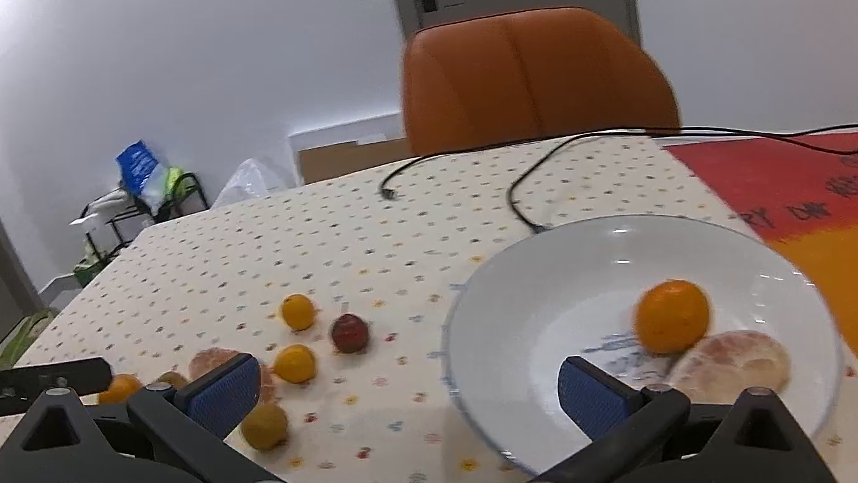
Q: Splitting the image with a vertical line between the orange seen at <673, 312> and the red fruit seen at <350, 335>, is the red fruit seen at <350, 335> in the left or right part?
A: Left.
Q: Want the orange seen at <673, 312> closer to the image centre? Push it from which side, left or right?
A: Right.
